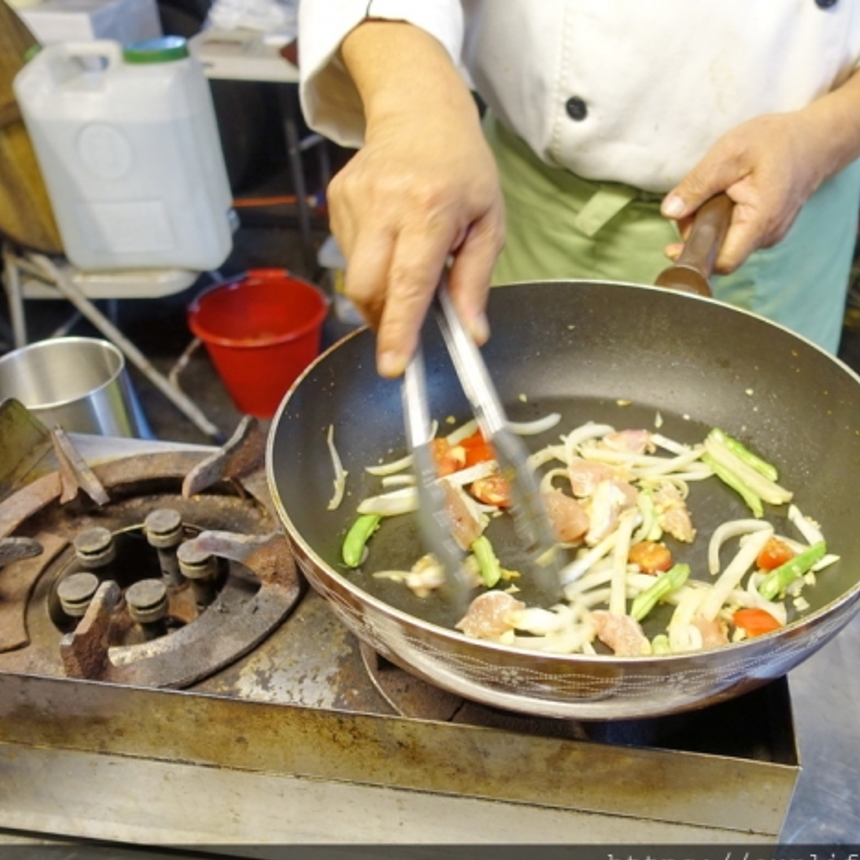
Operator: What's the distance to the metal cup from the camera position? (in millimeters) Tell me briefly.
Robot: Around 1142 mm.
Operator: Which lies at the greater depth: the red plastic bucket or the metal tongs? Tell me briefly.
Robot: The red plastic bucket.
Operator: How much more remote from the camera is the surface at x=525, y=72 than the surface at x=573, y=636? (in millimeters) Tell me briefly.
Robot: Roughly 135 mm.
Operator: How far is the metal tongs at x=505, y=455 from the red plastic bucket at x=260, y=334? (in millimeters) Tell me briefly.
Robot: Approximately 897 mm.
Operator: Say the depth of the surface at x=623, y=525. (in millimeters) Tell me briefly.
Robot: Estimated at 691 mm.
